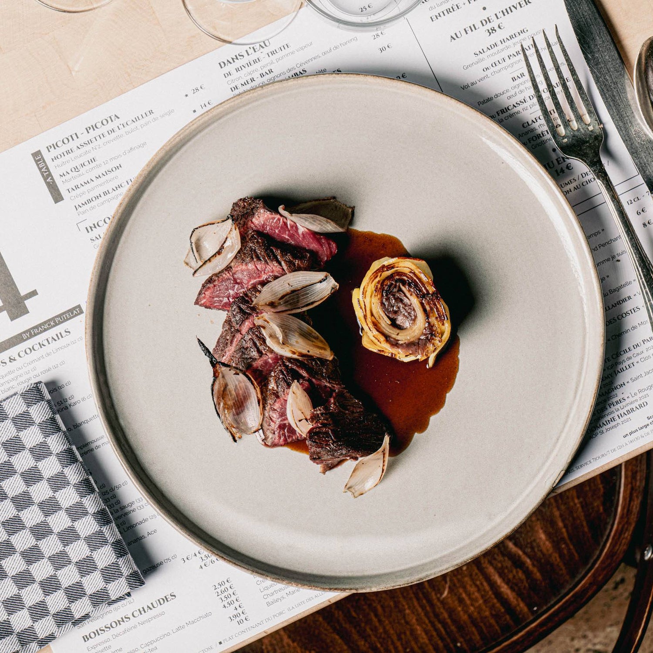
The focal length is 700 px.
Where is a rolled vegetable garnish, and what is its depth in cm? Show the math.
Pixel: (402, 310)
Opposite edges: (377, 260), (429, 366)
Size in pixels = √((429 - 377)² + (366 - 260)²) = 118 px
Actual size ≈ 6.0 cm
Depth = focal length · actual size / size in pixels = 700 · 6.0 / 118 = 35.6 cm
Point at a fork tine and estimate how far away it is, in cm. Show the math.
Pixel: (577, 83)
Opposite edges: (556, 26), (591, 120)
Size in pixels = √((591 - 556)² + (120 - 26)²) = 100 px
Actual size ≈ 5.3 cm
Depth = focal length · actual size / size in pixels = 700 · 5.3 / 100 = 37.1 cm
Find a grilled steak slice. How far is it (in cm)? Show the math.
Pixel: (253, 270)
Opposite edges: (195, 300), (305, 249)
Size in pixels = √((305 - 195)² + (300 - 249)²) = 121 px
Actual size ≈ 6.3 cm
Depth = focal length · actual size / size in pixels = 700 · 6.3 / 121 = 36.4 cm
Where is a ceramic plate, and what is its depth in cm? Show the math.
Pixel: (432, 216)
Opposite edges: (196, 541), (502, 130)
Size in pixels = √((502 - 196)² + (541 - 130)²) = 512 px
Actual size ≈ 26.9 cm
Depth = focal length · actual size / size in pixels = 700 · 26.9 / 512 = 36.8 cm
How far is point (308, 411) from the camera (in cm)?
36.1
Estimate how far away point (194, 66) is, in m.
0.38
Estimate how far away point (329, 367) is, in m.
0.36
